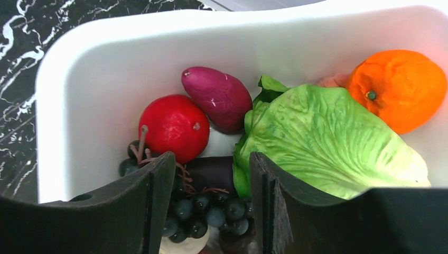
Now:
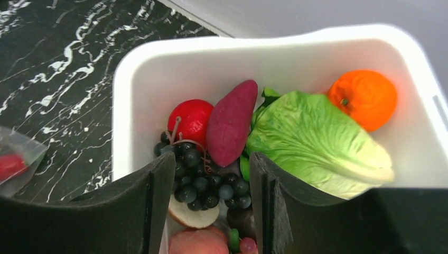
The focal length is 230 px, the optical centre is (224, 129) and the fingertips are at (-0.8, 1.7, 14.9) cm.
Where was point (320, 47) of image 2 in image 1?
[340, 21]
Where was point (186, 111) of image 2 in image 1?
[159, 115]
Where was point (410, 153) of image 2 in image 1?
out of view
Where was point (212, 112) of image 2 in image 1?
[193, 115]
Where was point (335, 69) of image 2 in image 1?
[358, 49]
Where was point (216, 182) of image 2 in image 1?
[203, 205]
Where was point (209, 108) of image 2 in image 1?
[189, 108]
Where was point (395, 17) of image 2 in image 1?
out of view
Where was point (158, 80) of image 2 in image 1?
[109, 76]
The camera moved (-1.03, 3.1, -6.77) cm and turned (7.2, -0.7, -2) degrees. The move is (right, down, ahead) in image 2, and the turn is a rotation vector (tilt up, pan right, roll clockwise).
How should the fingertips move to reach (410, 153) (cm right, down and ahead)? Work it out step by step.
Same point in image 1: out of view, so can't triangulate
Estimated depth ≈ 24.2 cm
Right of the camera ≈ 19.9 cm
Down from the camera ≈ 2.5 cm
Offset = (right, down, depth) − fingertips = (19.9, 2.5, 24.2) − (-0.8, 1.7, 14.9) = (20.7, 0.8, 9.3) cm
Would closing now pinch that exact spot? no
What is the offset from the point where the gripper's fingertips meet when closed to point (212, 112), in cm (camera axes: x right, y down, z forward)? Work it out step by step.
Same point in image 1: (193, 115)
Lens distortion: small
Without the rotation = (193, 115) rotated by (-7.2, 0.7, 2) degrees = (196, 143)
Parallax in y = 143 − 112 = 31 px
Pixels from centre = 143 − 129 = 14 px
Depth = (focal length × move down − pixels from centre × move ahead) ÷ parallax = (230 × 3.1 − 14 × (-6.77)) ÷ 31 = (713 − (-94.78)) ÷ 31 = 807.78 ÷ 31 = 26.1 cm
Right of the camera = (x − centre x) × depth ÷ focal length = (212 − 224) × 26.1 ÷ 230 = -1.4 cm
Down from the camera = (y − centre y) × depth ÷ focal length = (112 − 129) × 26.1 ÷ 230 = -1.9 cm
Offset = (right, down, depth) − fingertips = (-1.4, -1.9, 26.1) − (-0.8, 1.7, 14.9) = (-0.6, -3.6, 11.2) cm
Would closing now pinch that exact spot? no
